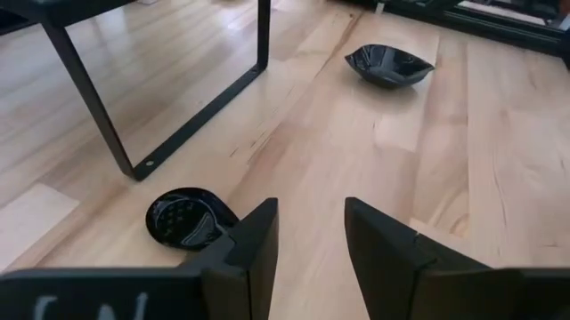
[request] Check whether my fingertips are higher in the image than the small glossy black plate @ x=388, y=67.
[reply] no
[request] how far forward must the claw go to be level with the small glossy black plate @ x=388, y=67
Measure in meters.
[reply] approximately 0.284 meters
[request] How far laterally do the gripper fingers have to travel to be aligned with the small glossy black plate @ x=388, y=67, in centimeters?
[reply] right: 11.6 centimeters
